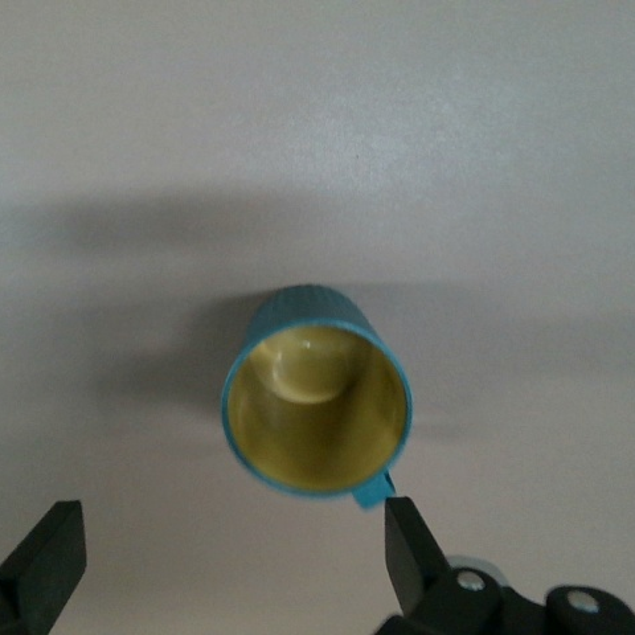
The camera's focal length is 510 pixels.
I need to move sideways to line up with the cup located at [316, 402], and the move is 40 mm right.
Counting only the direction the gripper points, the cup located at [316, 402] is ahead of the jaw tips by 148 mm.
